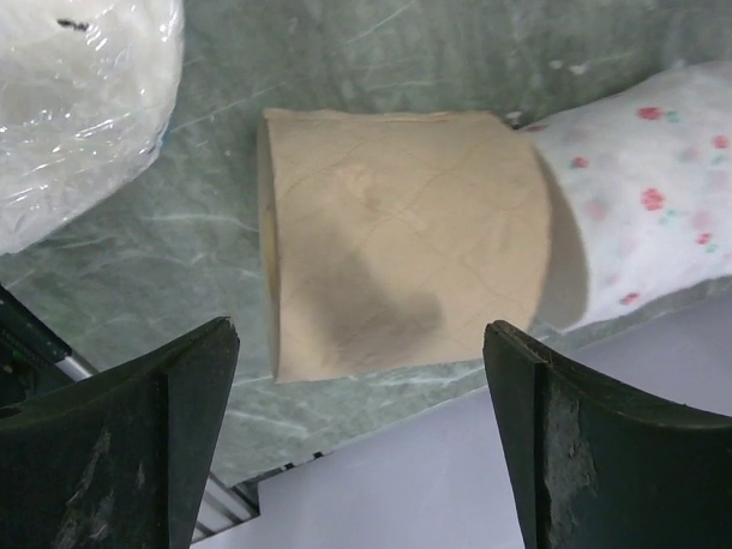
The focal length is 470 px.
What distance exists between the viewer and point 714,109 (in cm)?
19.9

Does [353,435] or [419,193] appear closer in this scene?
[419,193]

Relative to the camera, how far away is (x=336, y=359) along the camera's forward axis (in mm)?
177

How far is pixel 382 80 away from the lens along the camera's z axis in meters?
0.222

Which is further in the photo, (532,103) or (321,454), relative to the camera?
(321,454)

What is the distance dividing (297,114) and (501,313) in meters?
0.113

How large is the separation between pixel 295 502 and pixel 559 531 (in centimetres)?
41.4

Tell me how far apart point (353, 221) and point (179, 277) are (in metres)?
0.145

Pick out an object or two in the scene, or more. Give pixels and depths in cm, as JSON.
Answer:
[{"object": "white printed roll", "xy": [658, 201], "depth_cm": 19.1}, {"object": "tan roll", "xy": [400, 242], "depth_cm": 16.4}]

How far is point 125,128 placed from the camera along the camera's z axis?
0.096 metres

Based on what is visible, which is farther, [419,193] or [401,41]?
[401,41]

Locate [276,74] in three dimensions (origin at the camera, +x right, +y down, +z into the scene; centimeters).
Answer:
(-3.9, -8.8, 20.7)

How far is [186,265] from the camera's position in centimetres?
25.9

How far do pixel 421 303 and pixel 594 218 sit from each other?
0.269ft

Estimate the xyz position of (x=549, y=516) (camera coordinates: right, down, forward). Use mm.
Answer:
(39, 51, 99)

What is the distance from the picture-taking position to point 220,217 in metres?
0.246

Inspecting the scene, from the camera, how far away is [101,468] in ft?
0.245

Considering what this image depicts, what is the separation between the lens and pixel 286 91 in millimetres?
213
